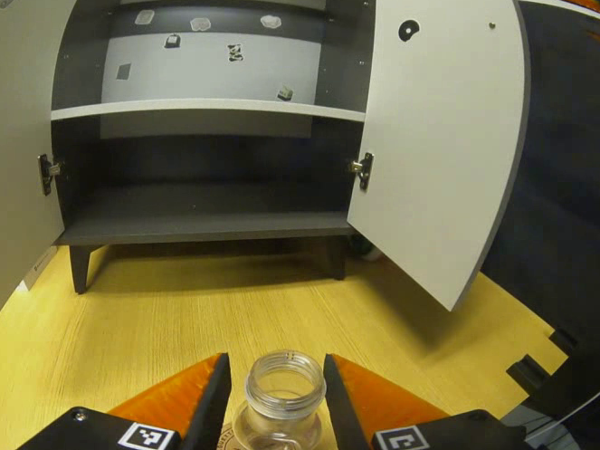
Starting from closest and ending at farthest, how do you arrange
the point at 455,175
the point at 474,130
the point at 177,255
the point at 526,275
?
the point at 474,130 < the point at 455,175 < the point at 177,255 < the point at 526,275

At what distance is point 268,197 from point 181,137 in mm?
243

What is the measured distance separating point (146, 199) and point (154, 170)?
0.459 feet

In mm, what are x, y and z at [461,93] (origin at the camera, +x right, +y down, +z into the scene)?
(153, -141, 216)

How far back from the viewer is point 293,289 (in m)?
0.443

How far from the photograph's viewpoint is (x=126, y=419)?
60mm

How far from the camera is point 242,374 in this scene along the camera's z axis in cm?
28.5

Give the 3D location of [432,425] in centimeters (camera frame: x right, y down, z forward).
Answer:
(4.5, 7.3, 6.5)

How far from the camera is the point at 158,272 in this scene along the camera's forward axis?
440 millimetres

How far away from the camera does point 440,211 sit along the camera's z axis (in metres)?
0.260

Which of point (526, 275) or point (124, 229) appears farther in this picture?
point (526, 275)

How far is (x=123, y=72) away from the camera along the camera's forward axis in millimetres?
446

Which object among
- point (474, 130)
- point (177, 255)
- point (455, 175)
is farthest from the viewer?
point (177, 255)

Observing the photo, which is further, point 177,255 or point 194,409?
point 177,255

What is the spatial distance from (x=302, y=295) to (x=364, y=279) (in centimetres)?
12.1

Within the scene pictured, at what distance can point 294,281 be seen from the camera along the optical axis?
0.463 metres

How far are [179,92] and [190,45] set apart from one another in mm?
124

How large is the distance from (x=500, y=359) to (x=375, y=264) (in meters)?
0.307

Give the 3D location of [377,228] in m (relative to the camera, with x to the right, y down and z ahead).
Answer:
(0.100, 0.005, 0.361)

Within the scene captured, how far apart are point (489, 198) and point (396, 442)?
215mm

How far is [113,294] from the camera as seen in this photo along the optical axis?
372 millimetres

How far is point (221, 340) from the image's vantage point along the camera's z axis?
32.9 centimetres
